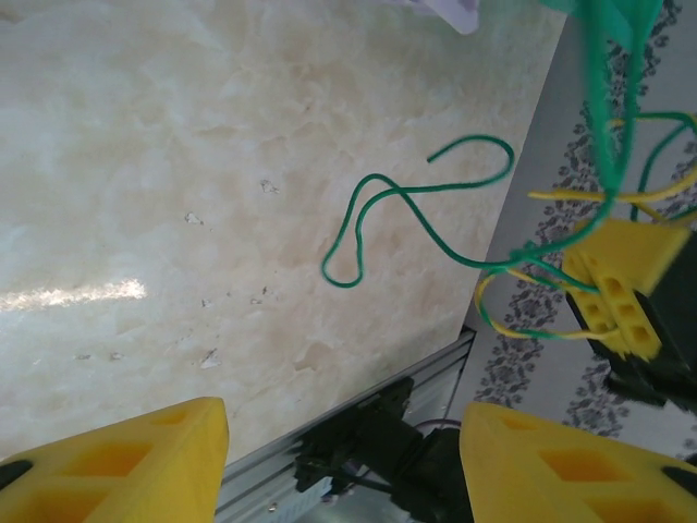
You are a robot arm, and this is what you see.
> Estimate the distance from the camera to pixel (45, 412).
20.1 centimetres.
> From this vantage point, how far off is pixel (130, 306)?
21.5 centimetres.
> What is the Euclidean distance between pixel (212, 281) and pixel (45, 412)?
10.2 centimetres.
> what depth is pixel (374, 192) at
34.5 centimetres.
> Depth check: is pixel (96, 453) in front of pixel (187, 375) from the camera's point of view?
Yes.
> How far is pixel (210, 168) from where the picture was taken?
22.3 centimetres.
